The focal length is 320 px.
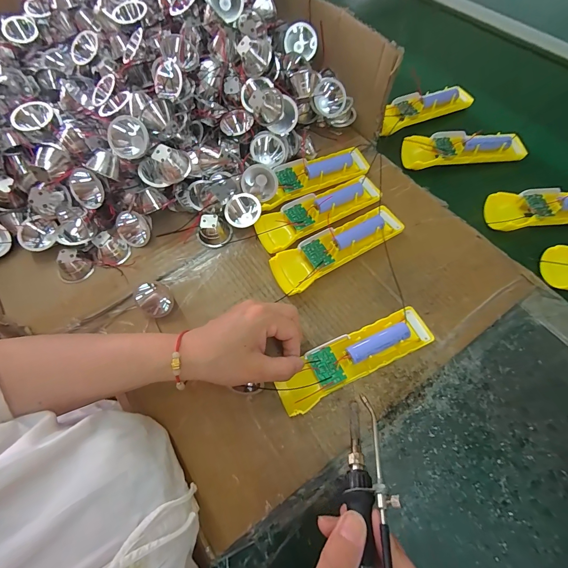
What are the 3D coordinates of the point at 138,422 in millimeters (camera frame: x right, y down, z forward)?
(-123, 117, 270)

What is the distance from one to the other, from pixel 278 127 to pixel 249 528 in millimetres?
427

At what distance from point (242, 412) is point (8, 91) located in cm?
46.1

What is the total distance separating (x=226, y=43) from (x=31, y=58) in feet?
0.95

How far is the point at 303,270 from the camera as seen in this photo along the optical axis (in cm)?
36.9

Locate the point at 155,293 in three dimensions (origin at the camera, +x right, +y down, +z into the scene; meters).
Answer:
(-0.142, 0.010, 0.352)

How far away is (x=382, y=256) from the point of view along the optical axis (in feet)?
1.22

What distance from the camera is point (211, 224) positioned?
37.2cm

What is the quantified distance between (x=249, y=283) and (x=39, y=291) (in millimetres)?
235

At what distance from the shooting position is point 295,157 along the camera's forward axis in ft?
1.33

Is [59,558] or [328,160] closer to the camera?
[59,558]

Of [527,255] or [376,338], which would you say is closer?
[376,338]

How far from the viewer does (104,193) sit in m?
0.36

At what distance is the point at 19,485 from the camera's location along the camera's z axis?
18.1 cm

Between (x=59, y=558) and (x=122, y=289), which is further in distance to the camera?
(x=122, y=289)

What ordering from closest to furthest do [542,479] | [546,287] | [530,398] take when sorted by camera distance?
[542,479] → [530,398] → [546,287]

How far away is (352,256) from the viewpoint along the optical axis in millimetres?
357

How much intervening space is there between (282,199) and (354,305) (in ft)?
0.50

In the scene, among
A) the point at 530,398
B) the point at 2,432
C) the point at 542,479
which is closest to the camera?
the point at 2,432

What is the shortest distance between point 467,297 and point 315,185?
0.22 metres

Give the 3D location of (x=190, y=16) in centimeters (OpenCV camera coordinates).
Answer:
(-11.3, -32.3, 38.5)

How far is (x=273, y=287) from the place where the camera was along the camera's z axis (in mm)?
369

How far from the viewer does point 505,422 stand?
0.959 ft
